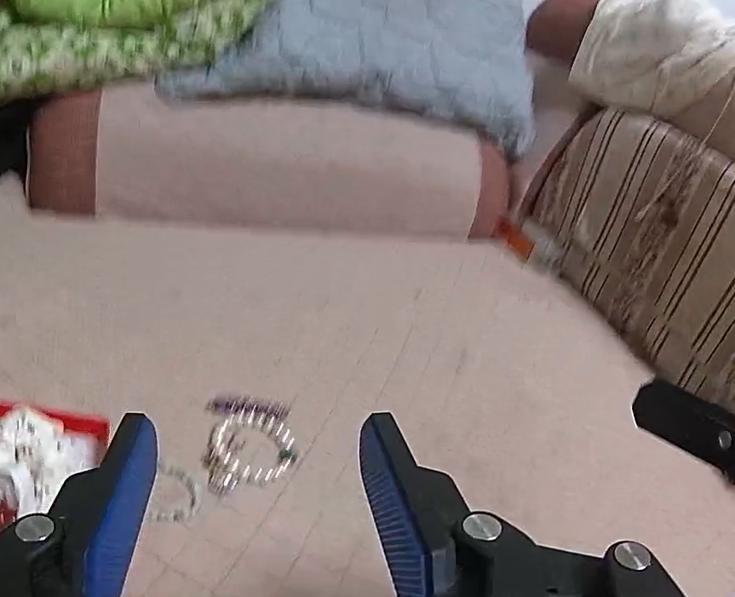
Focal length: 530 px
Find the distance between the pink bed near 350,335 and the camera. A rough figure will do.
approximately 59 centimetres
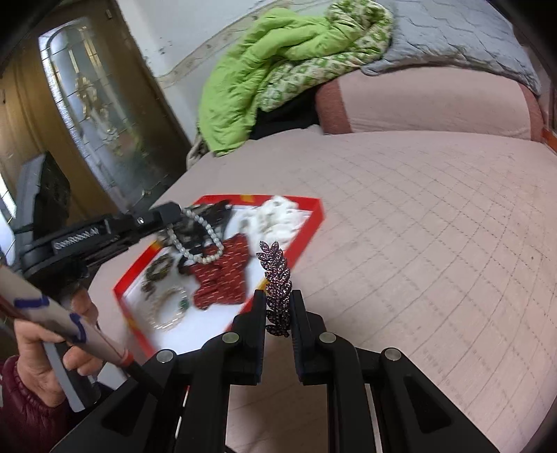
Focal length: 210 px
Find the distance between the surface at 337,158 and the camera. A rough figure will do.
approximately 42 centimetres
